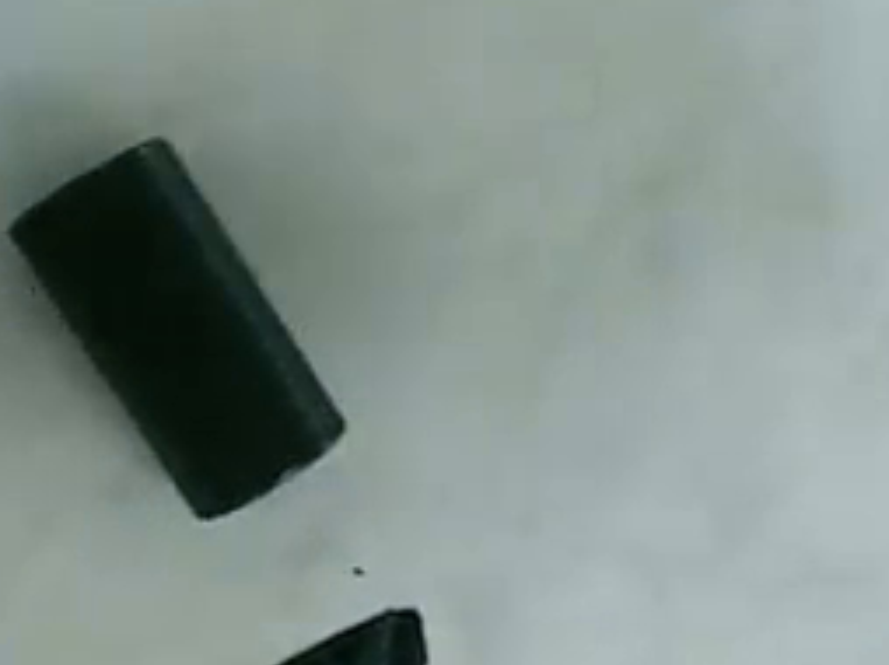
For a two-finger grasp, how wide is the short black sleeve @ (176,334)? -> Just about 1.7 cm.
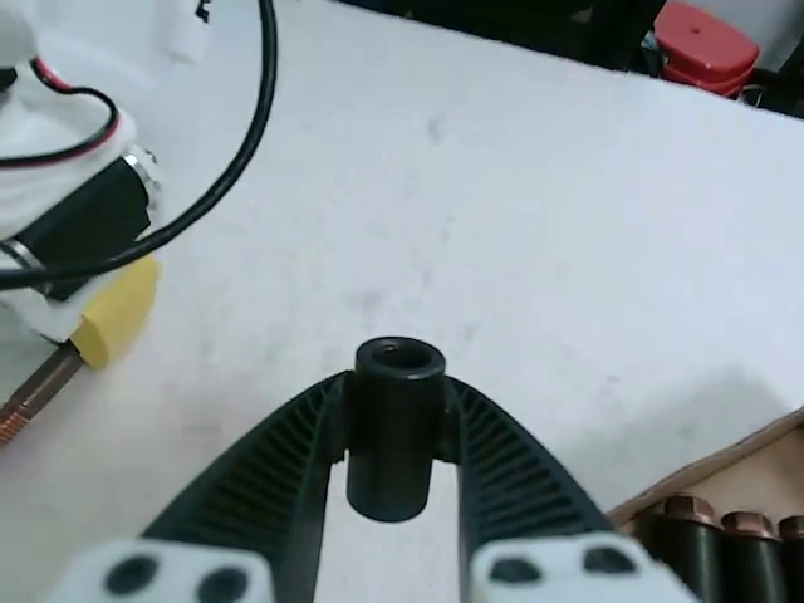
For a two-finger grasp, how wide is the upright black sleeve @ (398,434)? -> Just about 2.1 cm.
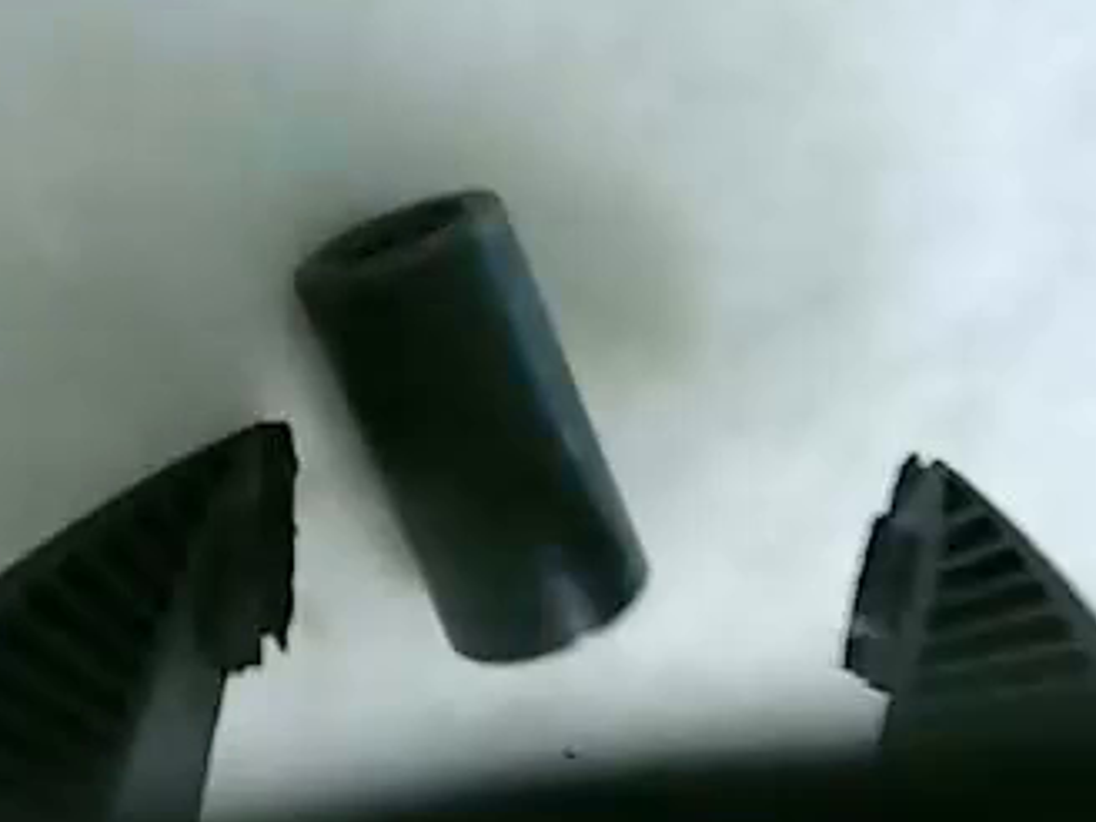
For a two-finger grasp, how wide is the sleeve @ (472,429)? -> Just about 1.8 cm.
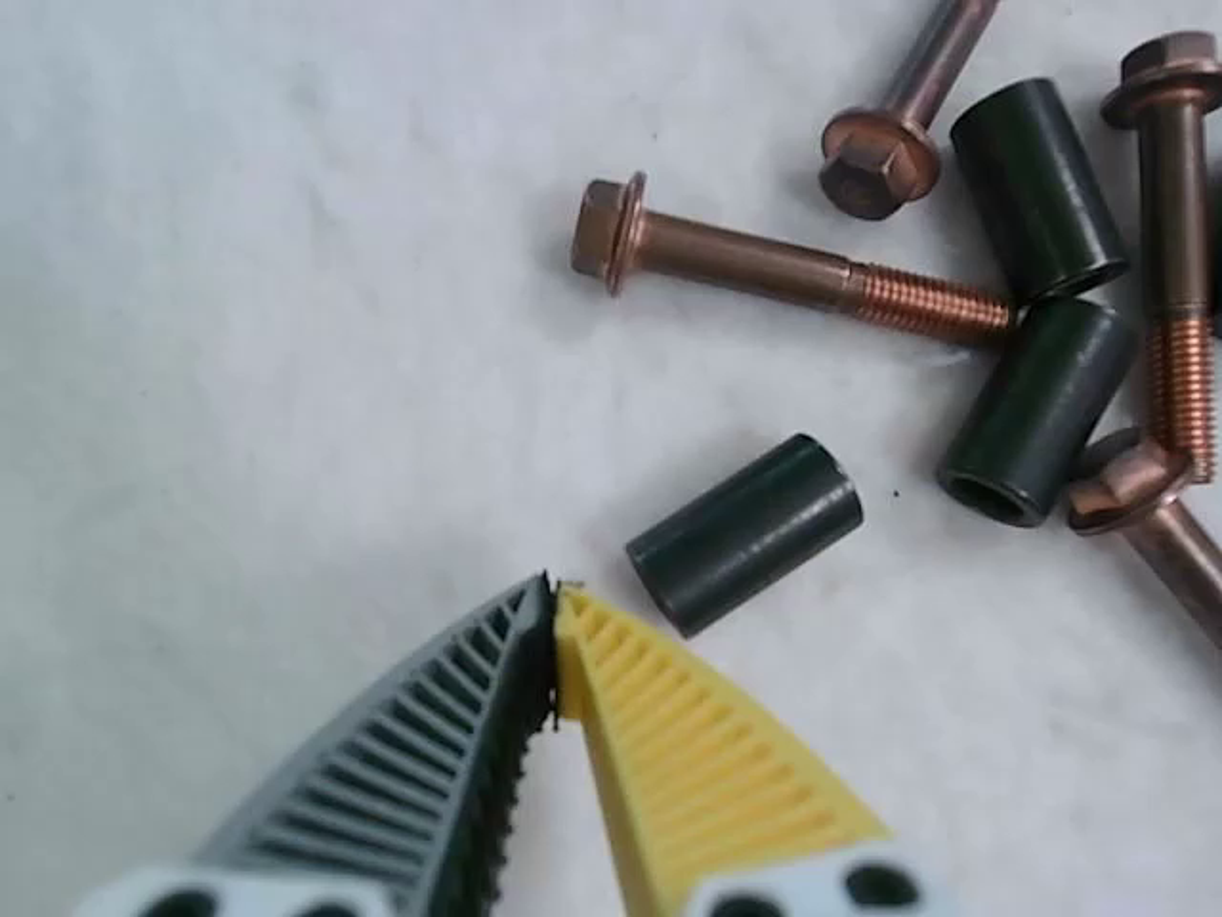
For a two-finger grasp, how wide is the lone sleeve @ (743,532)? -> Just about 1.9 cm.
